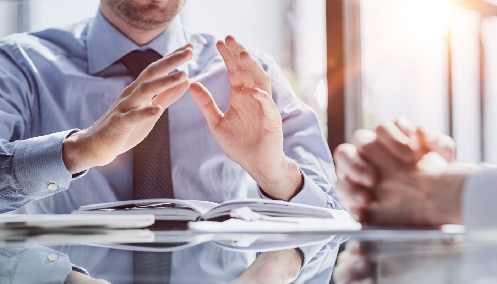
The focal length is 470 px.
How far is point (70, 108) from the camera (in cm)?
74.1
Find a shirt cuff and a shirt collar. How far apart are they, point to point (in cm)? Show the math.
Shirt cuff: pixel (42, 165), depth: about 55.7 cm
Shirt collar: pixel (122, 45), depth: about 75.9 cm
Gap in the image plane: about 18.8 cm
Depth gap = 75.9 - 55.7 = 20.2 cm
Total distance = sqrt(gap in the image plane^2 + depth gap^2) = sqrt(18.8^2 + 20.2^2) = 27.6 cm
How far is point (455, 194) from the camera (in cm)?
39.3
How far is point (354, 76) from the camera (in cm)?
107.5
